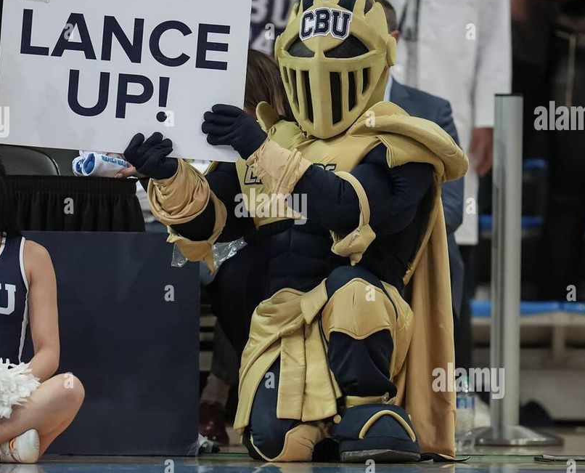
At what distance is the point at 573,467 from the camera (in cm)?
545

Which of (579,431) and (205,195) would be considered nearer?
(205,195)

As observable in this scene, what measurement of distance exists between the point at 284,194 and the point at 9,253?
2.42 ft

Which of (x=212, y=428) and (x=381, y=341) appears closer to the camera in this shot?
(x=381, y=341)

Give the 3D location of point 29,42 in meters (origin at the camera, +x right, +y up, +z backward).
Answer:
(-0.62, 0.45, -5.56)

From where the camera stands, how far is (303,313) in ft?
18.2

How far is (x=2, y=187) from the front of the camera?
225 inches

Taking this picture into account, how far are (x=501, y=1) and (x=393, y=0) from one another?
0.47m

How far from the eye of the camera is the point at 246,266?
598cm

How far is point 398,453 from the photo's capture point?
212 inches

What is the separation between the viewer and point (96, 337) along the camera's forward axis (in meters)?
5.98

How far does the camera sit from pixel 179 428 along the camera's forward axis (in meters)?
5.95

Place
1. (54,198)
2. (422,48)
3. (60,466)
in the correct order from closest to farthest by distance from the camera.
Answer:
(60,466) < (54,198) < (422,48)

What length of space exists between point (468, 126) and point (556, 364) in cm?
116

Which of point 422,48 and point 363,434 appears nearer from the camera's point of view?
point 363,434

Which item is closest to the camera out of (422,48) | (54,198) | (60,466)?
(60,466)

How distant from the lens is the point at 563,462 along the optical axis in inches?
232

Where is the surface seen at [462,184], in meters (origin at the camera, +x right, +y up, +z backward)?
(0.55, 0.17, -7.74)

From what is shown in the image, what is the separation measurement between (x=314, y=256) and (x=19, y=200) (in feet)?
3.03

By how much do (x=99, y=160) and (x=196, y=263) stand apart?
730 millimetres

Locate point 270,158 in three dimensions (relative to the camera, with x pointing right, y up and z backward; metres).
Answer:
(-0.05, 0.17, -5.29)

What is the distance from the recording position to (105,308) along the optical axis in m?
6.00

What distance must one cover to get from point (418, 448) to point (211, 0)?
3.86 ft
